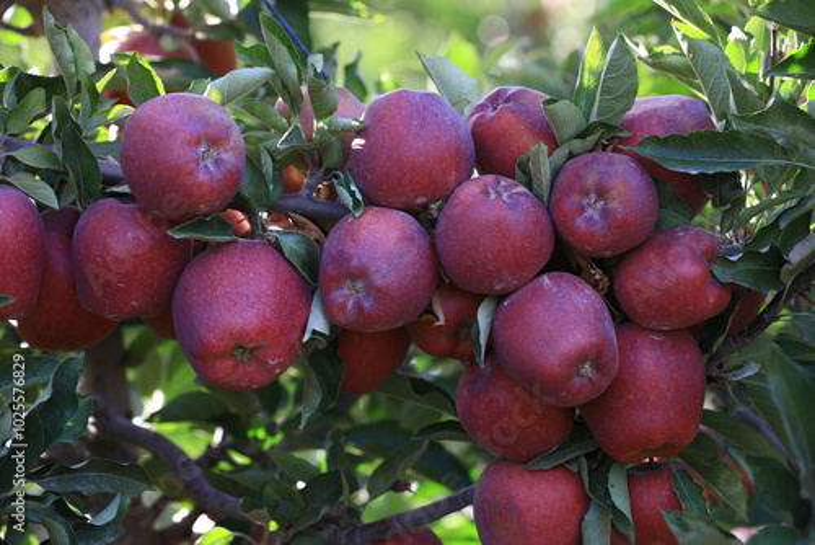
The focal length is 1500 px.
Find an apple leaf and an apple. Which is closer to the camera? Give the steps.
Apple leaf: at (452, 82), depth ≈ 94.9 cm
Apple: at (240, 314), depth ≈ 82.5 cm
Depths: 82.5 < 94.9
Closer to the camera: apple
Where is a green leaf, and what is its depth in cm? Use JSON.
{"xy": [95, 478], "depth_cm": 86.6}
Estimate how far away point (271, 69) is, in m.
0.890
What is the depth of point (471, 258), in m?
0.825
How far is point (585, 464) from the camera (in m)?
0.866
